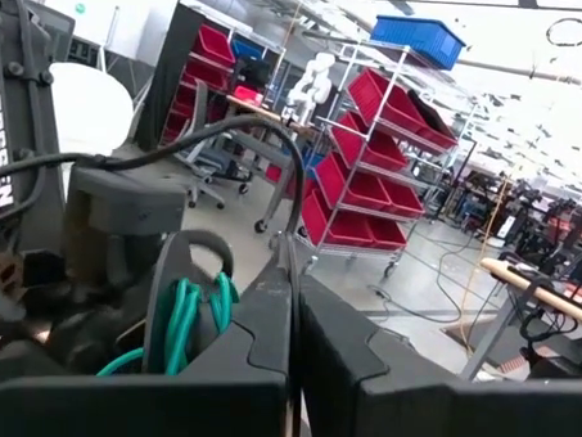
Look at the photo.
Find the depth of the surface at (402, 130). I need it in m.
3.113 m.
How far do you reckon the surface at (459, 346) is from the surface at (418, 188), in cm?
131.6 cm.
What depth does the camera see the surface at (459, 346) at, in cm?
304.0 cm.
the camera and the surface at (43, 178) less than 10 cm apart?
No.
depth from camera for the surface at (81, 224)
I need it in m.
0.229 m.
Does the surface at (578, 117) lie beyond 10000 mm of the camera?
No.
